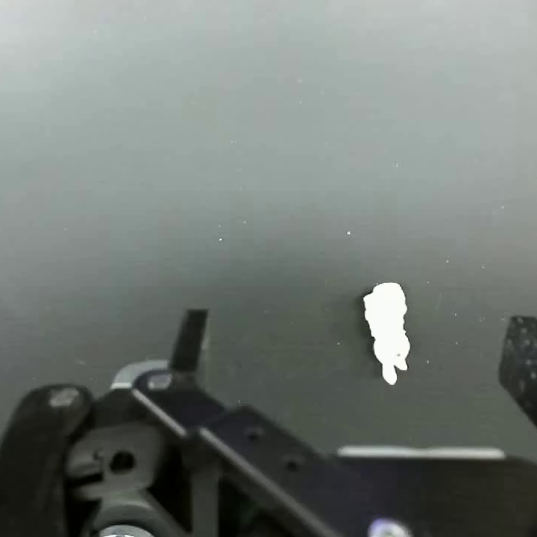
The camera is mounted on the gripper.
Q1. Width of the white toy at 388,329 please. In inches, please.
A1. Around 1.4 in

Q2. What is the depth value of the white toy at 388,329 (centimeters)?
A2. Around 52.0 cm

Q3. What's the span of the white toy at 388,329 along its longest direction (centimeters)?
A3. Around 10.2 cm

